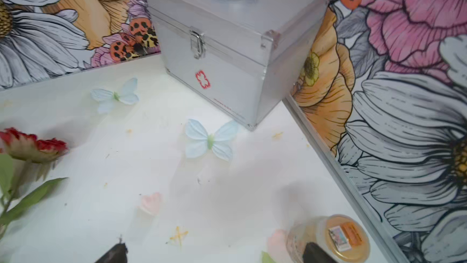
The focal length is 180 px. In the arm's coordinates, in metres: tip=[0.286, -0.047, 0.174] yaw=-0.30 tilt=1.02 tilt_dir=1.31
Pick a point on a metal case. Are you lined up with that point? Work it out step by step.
Metal case: pixel (236, 44)
Spot straight below the gripper: (223, 260)
Error right in the picture ~ 0.024 m
Error up in the picture ~ 0.228 m
Picture right, in the arm's axes = (cos(yaw), sin(yaw)) = (cos(-0.30), sin(-0.30)) = (0.955, -0.296)
Picture up, in the arm's axes = (-sin(yaw), cos(yaw)) = (0.296, 0.955)
Move = error right * picture right + error up * picture up = 0.024 * (0.955, -0.296) + 0.228 * (0.296, 0.955) = (0.090, 0.211) m
Target = tip + move = (0.286, -0.047) + (0.090, 0.211) = (0.376, 0.164) m
Length of the move = sqrt(0.090**2 + 0.211**2) = 0.229 m
Lined up (within 0.02 m)? 0.229 >= 0.02, so no
